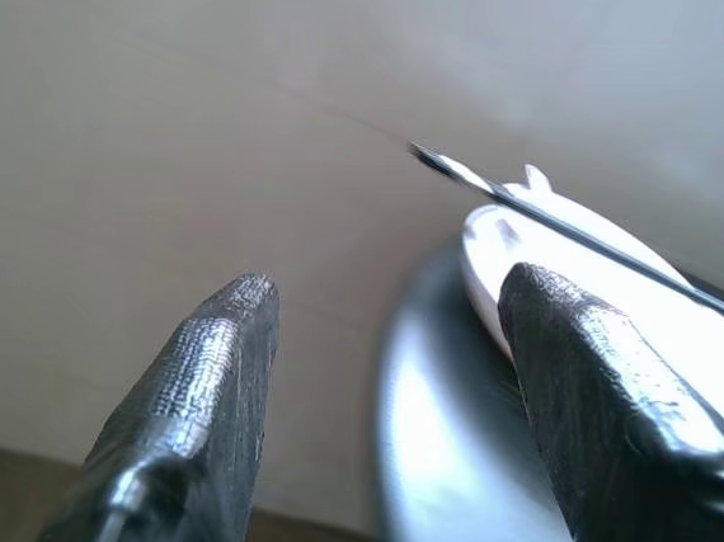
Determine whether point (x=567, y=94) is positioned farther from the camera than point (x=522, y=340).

Yes

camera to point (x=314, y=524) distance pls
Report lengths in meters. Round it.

0.89

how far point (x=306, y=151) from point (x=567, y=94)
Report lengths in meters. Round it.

0.25

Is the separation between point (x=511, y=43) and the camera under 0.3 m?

No

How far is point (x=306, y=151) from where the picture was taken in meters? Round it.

0.49

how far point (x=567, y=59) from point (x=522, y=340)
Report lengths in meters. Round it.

0.44

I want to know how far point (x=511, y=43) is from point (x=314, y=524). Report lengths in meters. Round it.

0.80

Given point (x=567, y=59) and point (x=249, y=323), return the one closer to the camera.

point (x=249, y=323)

